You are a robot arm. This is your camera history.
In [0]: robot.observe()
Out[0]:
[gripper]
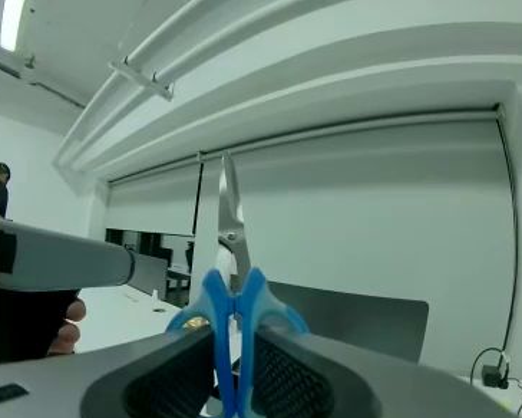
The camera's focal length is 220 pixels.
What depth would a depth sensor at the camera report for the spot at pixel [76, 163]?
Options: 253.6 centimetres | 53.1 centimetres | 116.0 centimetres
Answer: 253.6 centimetres
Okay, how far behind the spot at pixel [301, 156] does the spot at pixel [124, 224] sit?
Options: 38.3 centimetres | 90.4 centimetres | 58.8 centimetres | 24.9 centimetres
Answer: 90.4 centimetres
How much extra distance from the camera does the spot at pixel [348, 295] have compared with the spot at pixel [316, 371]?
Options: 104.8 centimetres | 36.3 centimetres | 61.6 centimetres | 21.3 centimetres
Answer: 61.6 centimetres
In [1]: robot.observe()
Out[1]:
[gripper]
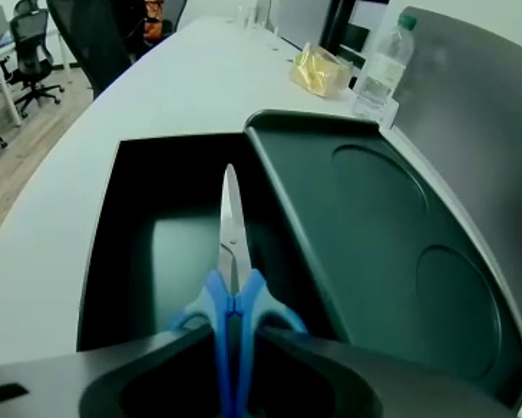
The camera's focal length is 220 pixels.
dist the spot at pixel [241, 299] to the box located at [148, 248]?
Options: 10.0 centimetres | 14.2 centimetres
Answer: 10.0 centimetres
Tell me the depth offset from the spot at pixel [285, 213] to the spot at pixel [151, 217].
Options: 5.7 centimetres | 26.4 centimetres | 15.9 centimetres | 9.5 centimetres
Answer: 5.7 centimetres
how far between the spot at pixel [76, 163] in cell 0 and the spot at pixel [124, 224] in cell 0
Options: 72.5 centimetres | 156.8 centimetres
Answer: 156.8 centimetres
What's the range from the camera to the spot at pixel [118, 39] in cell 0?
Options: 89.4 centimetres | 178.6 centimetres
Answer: 178.6 centimetres
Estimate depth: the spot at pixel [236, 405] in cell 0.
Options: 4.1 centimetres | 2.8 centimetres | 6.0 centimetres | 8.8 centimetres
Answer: 8.8 centimetres
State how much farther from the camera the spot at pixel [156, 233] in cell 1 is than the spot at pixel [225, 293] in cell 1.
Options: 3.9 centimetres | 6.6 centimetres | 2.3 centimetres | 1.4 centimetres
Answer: 6.6 centimetres
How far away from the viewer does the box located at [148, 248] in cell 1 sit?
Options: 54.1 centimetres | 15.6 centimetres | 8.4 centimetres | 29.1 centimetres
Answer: 15.6 centimetres
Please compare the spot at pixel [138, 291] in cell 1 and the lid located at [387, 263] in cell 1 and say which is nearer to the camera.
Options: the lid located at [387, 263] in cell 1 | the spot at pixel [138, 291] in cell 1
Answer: the lid located at [387, 263] in cell 1
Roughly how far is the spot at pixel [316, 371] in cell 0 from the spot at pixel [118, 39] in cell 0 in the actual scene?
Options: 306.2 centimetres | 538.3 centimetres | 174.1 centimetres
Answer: 306.2 centimetres
